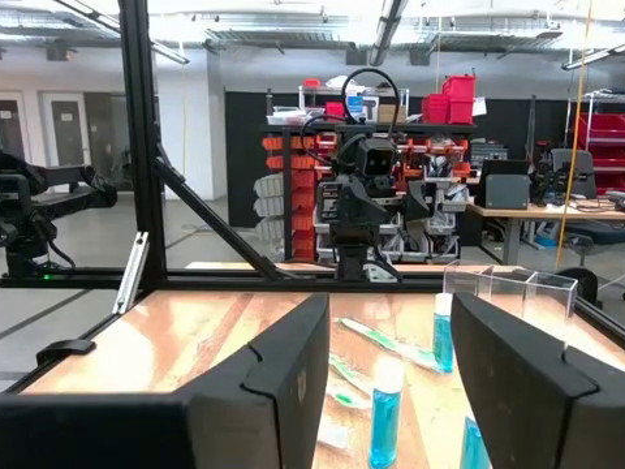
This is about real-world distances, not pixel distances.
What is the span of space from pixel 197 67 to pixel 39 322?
3.193m

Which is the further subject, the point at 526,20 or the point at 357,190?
the point at 526,20

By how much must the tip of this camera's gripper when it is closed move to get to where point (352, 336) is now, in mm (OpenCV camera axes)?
(36, 123, 472)

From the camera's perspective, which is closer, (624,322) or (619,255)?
(624,322)

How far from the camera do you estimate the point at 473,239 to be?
3.459 metres

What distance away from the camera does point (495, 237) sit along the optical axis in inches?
146.32

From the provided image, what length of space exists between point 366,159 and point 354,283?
0.827ft

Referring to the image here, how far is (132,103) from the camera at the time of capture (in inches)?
28.02

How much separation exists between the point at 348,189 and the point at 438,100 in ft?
6.016

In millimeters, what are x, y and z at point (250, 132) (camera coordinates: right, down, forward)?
(-603, -1015, 4244)

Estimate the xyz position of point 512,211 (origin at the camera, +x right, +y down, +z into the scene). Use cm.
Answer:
(106.3, -12.1, 213.9)

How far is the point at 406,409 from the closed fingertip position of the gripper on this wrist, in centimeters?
35.6

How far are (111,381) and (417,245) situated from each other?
6.802 feet

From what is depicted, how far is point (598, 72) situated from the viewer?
15.088ft

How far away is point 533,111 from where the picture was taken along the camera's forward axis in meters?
4.179

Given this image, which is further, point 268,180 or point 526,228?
point 526,228

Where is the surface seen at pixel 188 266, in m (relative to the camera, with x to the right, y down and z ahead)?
(-0.253, 0.066, 0.888)

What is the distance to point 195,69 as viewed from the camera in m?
4.793

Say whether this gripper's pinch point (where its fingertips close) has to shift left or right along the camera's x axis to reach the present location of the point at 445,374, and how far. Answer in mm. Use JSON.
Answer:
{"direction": "right", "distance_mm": 137}

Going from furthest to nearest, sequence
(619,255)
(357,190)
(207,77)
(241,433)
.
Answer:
1. (207,77)
2. (619,255)
3. (357,190)
4. (241,433)

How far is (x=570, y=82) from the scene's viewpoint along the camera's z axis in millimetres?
4457

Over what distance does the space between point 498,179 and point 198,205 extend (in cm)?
187.6

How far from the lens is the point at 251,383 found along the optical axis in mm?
61

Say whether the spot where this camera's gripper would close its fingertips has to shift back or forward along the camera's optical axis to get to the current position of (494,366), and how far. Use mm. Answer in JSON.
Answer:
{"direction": "back", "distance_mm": 30}

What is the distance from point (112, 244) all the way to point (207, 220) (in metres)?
3.508

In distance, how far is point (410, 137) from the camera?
2246 mm

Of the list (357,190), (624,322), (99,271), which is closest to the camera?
(357,190)
